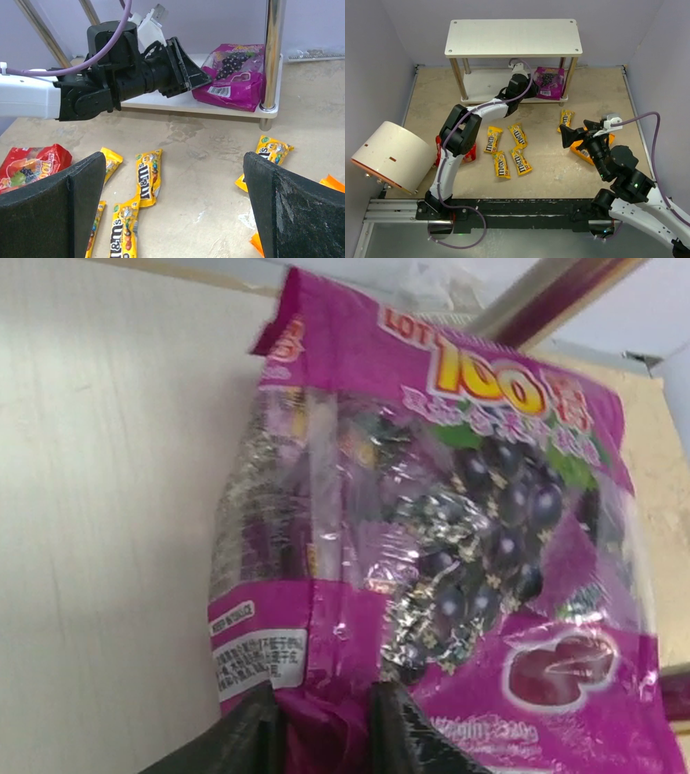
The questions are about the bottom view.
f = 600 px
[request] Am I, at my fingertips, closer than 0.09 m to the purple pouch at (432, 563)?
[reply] yes
